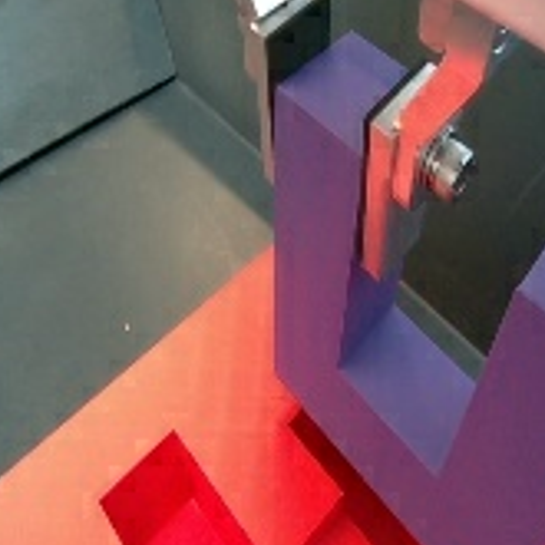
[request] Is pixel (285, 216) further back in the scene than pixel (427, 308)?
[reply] Nope
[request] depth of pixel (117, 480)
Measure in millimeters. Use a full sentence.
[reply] The camera is separated from pixel (117, 480) by 198 millimeters.
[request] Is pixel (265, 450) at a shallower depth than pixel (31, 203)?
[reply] Yep
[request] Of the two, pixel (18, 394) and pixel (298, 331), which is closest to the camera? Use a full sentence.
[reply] Of the two, pixel (18, 394) and pixel (298, 331), the one nearest the camera is pixel (298, 331).
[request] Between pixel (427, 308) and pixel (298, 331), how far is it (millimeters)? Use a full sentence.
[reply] The distance of pixel (298, 331) from pixel (427, 308) is about 151 millimeters.
